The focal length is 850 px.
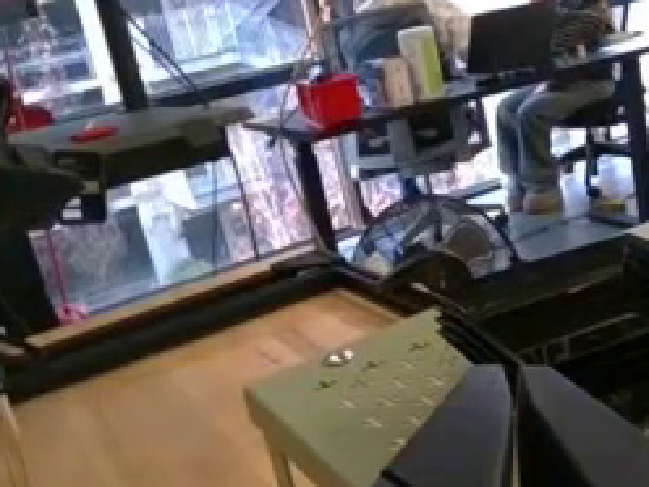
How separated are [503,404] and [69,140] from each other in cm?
126.6

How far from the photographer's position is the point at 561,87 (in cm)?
345.2

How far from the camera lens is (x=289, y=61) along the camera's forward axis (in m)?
3.915

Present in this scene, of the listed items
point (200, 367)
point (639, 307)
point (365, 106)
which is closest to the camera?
point (639, 307)

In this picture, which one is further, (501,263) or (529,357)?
(501,263)

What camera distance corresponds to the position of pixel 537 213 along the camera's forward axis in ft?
12.395

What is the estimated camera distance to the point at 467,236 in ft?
7.947

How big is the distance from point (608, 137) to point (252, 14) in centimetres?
171.8

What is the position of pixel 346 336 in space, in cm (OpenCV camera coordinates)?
(2.1, 7.7, 70.5)

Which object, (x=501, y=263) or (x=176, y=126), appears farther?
(x=501, y=263)

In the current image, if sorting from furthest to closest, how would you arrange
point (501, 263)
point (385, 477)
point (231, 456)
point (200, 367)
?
point (501, 263), point (200, 367), point (231, 456), point (385, 477)

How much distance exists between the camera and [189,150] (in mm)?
1266

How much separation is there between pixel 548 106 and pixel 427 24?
78.0 centimetres

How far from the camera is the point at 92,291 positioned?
11.606 feet

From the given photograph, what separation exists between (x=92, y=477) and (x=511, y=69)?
2.645 meters

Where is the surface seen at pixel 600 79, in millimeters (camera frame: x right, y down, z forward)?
(1161, -688, 3453)

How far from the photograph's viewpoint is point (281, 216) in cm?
354.8

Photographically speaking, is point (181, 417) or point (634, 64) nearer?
point (181, 417)

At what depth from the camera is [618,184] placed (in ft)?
13.042

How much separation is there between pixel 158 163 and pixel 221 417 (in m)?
0.689

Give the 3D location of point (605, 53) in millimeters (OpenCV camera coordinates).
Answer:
(1048, -707, 3057)

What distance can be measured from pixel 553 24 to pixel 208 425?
2.808 m

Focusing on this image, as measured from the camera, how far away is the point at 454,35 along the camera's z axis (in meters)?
2.977
